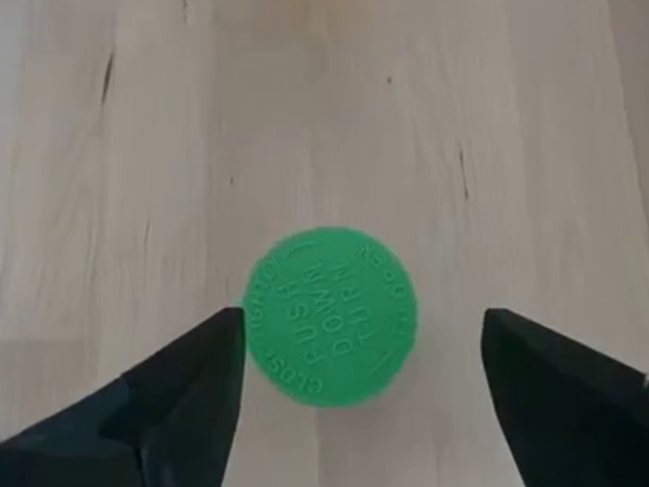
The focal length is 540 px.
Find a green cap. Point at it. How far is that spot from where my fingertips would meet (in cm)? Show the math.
Where the fingertips would meet: pixel (366, 338), depth ≈ 10.9 cm
Green cap: pixel (328, 303), depth ≈ 12.9 cm
Forward = object depth - fingertip depth = 12.9 - 10.9 = 2.0 cm
Right of the fingertips ≈ -0.7 cm
Down from the fingertips ≈ -0.5 cm
Straight-line distance = √(forward² + right² + down²) = √(2.0² + (-0.7)² + (-0.5)²) = 2.2 cm
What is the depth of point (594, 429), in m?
0.070
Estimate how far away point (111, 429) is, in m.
0.062
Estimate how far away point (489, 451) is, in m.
0.208
